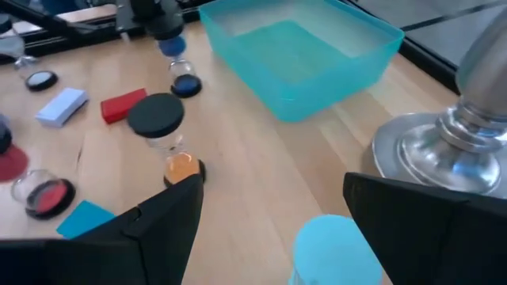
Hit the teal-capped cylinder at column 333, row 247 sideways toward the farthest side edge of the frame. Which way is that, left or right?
left
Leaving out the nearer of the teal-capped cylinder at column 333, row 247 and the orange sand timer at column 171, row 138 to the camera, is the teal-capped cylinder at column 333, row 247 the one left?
no
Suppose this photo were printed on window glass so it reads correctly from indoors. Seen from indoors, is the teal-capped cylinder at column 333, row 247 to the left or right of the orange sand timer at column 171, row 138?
right
